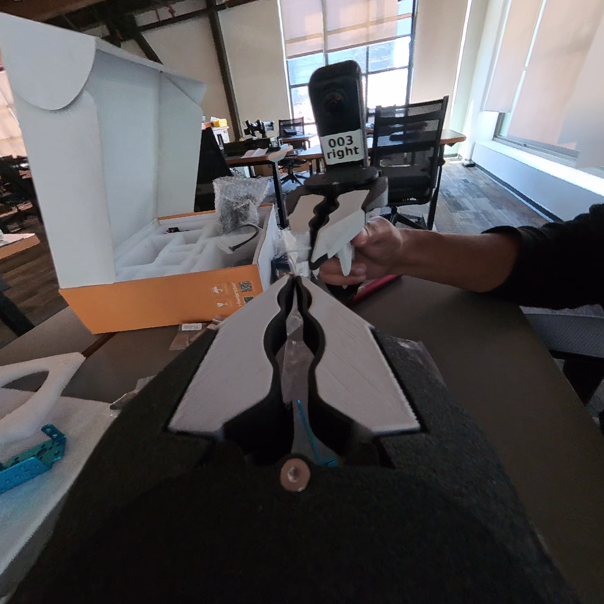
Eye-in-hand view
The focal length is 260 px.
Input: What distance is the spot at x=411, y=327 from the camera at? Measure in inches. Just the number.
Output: 13.9
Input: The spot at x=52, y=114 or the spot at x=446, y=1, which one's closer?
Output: spot at x=52, y=114
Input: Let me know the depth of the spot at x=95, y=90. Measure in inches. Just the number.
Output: 13.5
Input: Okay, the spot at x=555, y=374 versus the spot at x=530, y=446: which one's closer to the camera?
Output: spot at x=530, y=446
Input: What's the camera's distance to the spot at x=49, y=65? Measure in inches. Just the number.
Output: 9.2
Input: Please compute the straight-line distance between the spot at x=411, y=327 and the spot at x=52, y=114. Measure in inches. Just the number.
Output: 17.8
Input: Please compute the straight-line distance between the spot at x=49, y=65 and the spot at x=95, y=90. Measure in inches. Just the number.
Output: 5.4
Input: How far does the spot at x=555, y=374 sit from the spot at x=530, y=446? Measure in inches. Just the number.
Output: 3.9
